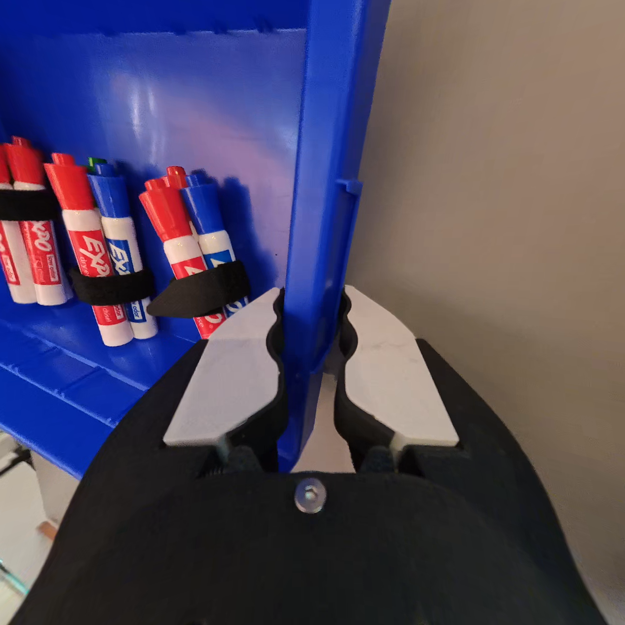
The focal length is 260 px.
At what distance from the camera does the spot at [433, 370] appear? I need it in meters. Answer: 0.078 metres.
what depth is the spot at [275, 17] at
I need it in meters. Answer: 0.103 metres.
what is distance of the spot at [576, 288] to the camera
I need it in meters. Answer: 0.109 metres.
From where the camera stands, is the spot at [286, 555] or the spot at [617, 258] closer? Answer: The spot at [286, 555].
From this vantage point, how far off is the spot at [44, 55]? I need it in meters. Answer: 0.153 metres.
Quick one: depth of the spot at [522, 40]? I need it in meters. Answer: 0.089 metres.
